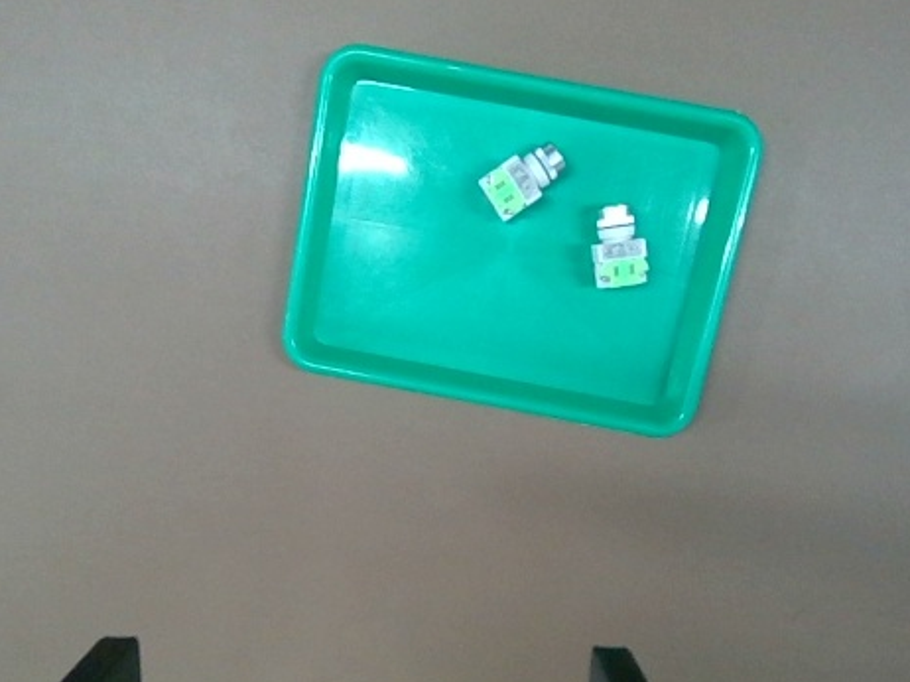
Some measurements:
> Can I get the width of the shallow green plastic tray (cm)? Just the number.
33.3
